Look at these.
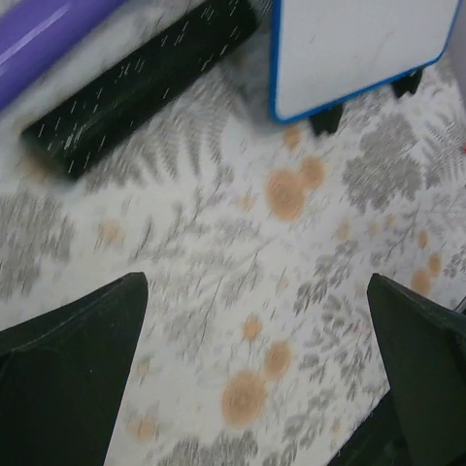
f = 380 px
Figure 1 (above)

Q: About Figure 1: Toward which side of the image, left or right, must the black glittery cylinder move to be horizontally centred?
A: right
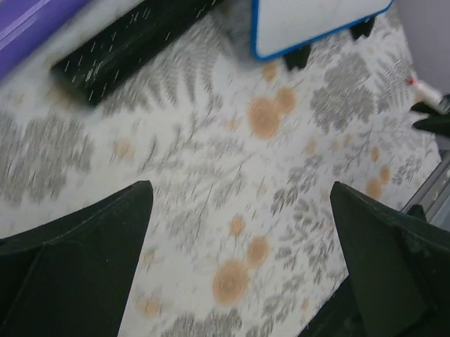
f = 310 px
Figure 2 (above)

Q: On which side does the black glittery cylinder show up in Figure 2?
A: left
